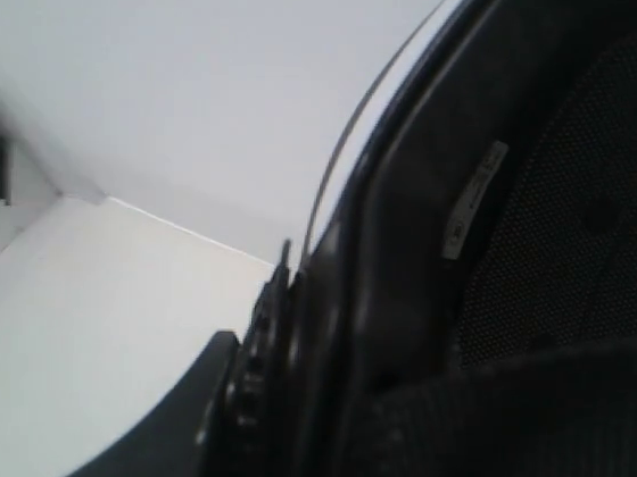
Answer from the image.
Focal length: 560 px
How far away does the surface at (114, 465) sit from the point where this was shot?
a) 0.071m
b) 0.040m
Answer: a
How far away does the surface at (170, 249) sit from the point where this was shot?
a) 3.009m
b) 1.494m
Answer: b
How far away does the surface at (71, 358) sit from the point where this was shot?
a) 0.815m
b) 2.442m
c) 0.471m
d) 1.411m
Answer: d
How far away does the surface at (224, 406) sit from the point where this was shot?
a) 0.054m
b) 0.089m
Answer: b
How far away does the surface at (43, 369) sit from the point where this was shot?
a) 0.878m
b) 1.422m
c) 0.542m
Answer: b
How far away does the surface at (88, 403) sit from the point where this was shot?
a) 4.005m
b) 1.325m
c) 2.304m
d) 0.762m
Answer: b
